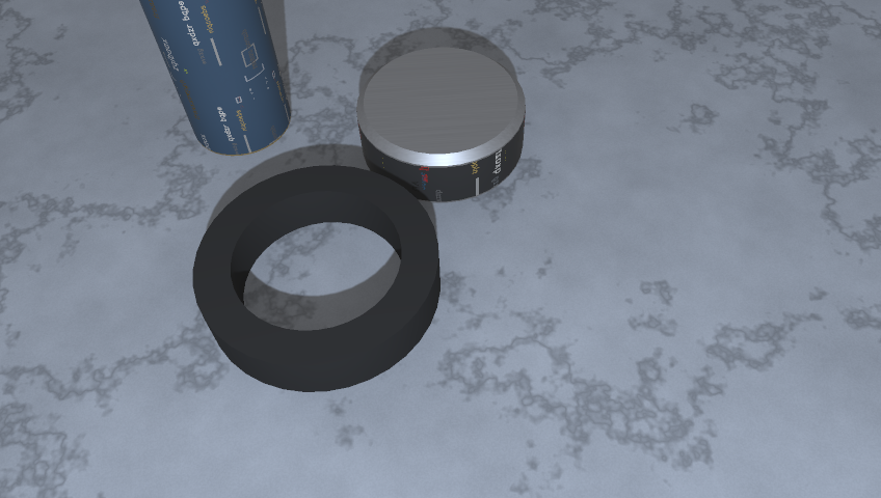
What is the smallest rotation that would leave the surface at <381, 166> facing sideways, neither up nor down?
0°
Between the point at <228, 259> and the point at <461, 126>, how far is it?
5 inches
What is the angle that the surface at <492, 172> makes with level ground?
90°
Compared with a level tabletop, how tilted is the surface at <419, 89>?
0°
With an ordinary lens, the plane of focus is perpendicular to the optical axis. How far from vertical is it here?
54°
